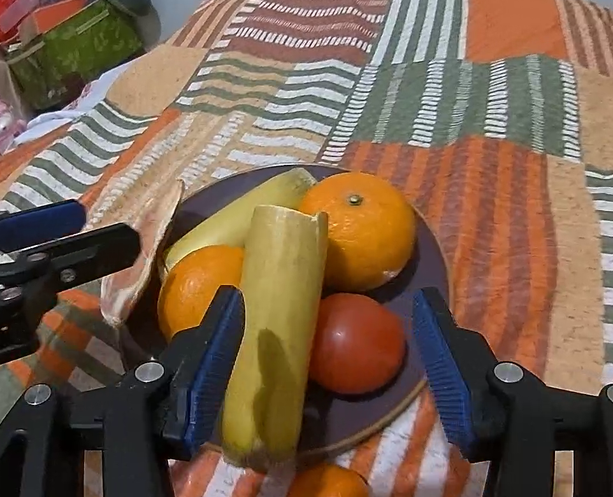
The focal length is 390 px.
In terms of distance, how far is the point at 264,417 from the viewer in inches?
5.60

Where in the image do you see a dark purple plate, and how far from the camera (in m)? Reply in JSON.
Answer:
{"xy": [433, 264], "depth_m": 0.214}

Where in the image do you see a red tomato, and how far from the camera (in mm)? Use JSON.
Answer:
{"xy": [357, 343], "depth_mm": 167}

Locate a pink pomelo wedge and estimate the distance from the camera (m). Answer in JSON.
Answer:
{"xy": [153, 238], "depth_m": 0.211}

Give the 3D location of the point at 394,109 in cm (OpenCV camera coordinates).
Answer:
(7.7, -12.2, 32.8)

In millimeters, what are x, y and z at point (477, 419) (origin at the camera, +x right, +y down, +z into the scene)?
(34, 36, 69)

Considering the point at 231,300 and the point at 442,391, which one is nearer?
the point at 442,391

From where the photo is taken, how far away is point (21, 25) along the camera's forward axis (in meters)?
1.003

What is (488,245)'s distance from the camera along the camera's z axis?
0.729 ft

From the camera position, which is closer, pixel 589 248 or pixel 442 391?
pixel 442 391

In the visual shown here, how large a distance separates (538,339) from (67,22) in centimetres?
160.0

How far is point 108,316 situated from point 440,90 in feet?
1.046

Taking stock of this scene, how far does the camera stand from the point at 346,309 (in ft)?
0.566

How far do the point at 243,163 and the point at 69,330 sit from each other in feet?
0.632

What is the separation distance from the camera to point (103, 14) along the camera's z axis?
1.201 metres

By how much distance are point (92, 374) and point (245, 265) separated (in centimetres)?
14.4

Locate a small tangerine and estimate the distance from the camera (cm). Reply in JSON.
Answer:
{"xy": [328, 496], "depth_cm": 14.0}

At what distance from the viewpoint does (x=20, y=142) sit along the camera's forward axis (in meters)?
0.563

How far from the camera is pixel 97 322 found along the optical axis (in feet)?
0.768

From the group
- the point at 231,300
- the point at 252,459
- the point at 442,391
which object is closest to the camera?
the point at 442,391

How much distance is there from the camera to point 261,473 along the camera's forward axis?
0.555 ft
